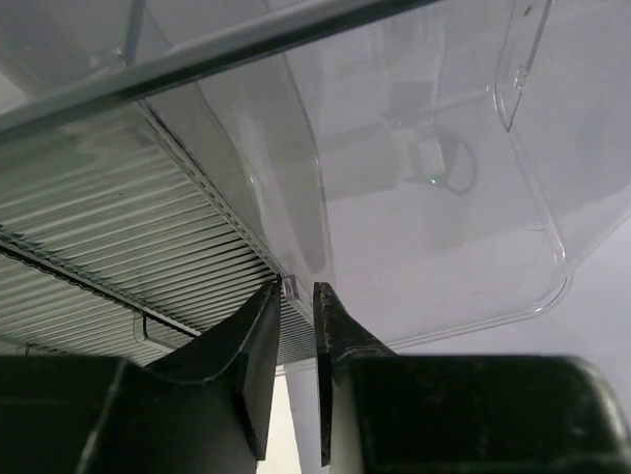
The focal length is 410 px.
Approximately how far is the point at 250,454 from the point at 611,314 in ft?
2.551

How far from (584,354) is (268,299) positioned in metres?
0.725

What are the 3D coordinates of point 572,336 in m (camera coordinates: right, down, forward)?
(0.429, 0.166, 0.675)

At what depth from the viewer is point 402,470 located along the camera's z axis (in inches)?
1.12

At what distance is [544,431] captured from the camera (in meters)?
0.030

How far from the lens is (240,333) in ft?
0.306

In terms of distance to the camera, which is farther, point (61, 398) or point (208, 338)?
point (208, 338)

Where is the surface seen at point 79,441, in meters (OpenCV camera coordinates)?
(-0.018, 0.015, 0.030)

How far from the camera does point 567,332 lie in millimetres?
679

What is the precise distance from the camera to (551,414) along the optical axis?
0.031 meters

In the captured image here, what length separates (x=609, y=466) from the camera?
2.9cm

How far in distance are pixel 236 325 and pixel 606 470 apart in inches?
3.20

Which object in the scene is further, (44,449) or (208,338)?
(208,338)

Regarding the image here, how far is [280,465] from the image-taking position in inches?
21.67

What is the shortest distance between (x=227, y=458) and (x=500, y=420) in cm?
5.2

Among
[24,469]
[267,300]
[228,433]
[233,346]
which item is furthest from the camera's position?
[267,300]

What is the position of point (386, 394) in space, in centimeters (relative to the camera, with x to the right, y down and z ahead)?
(0.6, 1.2, 3.2)

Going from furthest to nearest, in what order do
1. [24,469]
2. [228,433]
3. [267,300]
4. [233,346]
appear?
[267,300] > [233,346] > [228,433] > [24,469]

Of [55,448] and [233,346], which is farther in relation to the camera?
[233,346]

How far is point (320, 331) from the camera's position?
96mm

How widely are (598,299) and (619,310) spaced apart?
0.033 metres

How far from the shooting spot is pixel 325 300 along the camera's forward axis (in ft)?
0.394

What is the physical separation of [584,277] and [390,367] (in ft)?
2.661
